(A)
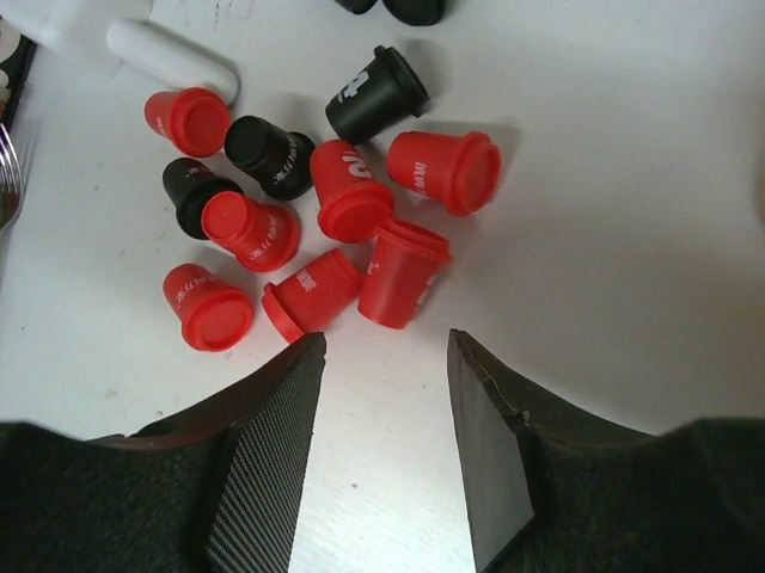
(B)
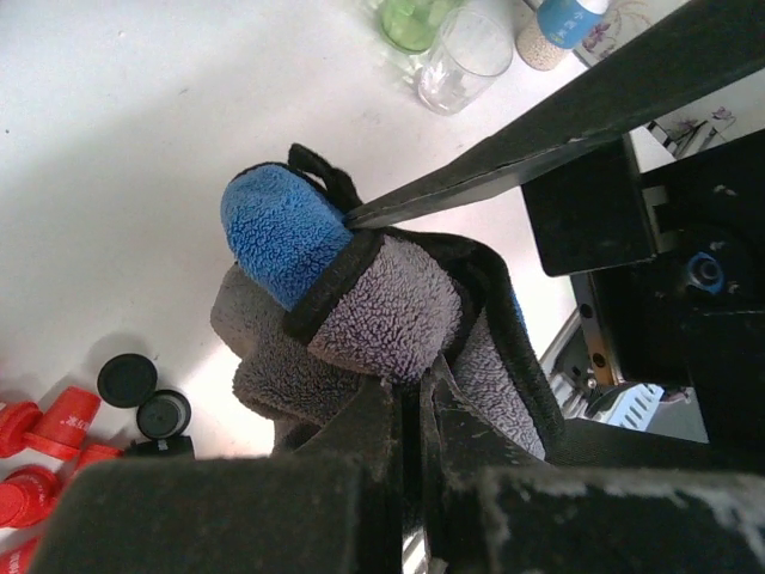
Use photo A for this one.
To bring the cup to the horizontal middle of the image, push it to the right.
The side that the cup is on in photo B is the left.
